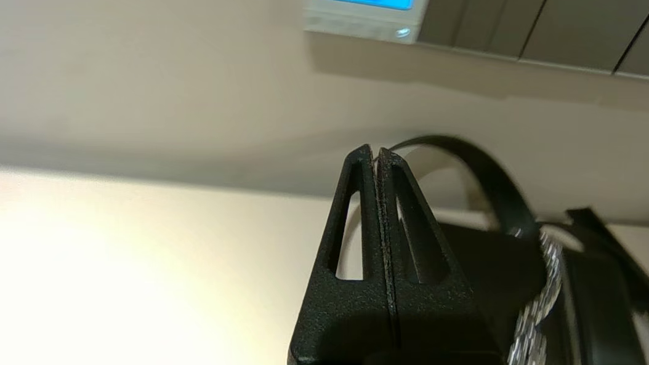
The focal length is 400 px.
Question: Taking 13 centimeters as the threshold, is pixel (571, 49) beyond it from the camera? Yes or no?
Answer: yes

Question: Where along the depth axis is pixel (598, 132), counting from the camera?
Answer: 37.0 centimeters

Question: What's the as-the-crow-flies distance from pixel (543, 25) to pixel (571, 49)?
Answer: 3.4 centimeters

Question: i need the depth for pixel (585, 4)
Answer: 27.4 centimeters

Question: Has pixel (543, 25) got more than 10 centimeters of space between it and the camera? Yes or no?
Answer: yes

